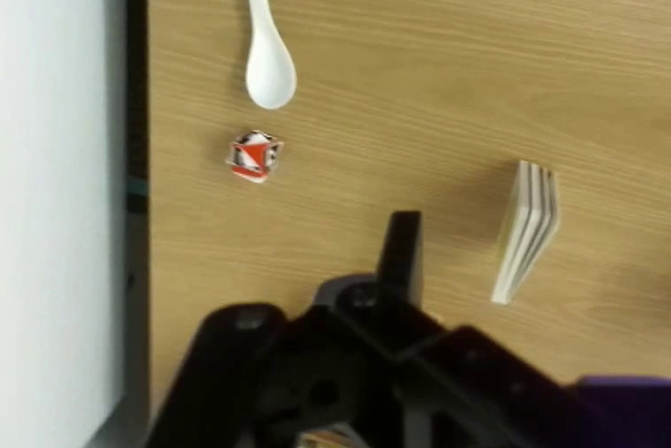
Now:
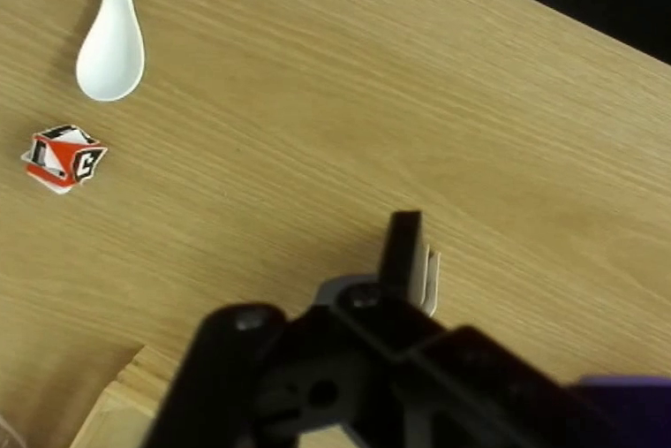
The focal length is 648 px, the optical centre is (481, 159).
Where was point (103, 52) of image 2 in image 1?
[263, 70]
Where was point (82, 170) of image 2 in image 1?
[269, 162]
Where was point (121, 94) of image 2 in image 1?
[284, 101]
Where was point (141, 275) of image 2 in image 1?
[331, 231]
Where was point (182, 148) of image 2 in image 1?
[337, 129]
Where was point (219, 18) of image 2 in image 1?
[341, 22]
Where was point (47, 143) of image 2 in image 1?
[241, 148]
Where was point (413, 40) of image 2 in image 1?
[498, 2]
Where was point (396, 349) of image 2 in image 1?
on the gripper
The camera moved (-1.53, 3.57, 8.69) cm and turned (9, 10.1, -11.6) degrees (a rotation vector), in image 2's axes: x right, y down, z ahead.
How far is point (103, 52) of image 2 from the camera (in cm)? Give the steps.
In image 1: (263, 70)
Lens distortion: small
Without the rotation = (263, 70) rotated by (-9, -10.1, 11.6) degrees = (146, 113)
Shift in y = 113 - 52 = 61 px
Pixels from centre = 113 - 159 = -46 px
Depth = (focal length * move down - pixels from centre * move ahead) / shift = (648 * 3.57 - (-46) * 8.69) / 61 = (2313.36 - (-399.74)) / 61 = 2713.1 / 61 = 44.5 cm
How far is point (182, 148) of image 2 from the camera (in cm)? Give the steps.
In image 1: (337, 129)
Lens distortion: small
Without the rotation = (337, 129) rotated by (-9, -10.1, 11.6) degrees = (210, 190)
Shift in y = 190 - 148 = 42 px
Pixels from centre = 190 - 159 = 31 px
Depth = (focal length * move down - pixels from centre * move ahead) / shift = (648 * 3.57 - 31 * 8.69) / 42 = (2313.36 - 269.39) / 42 = 2043.97 / 42 = 48.7 cm
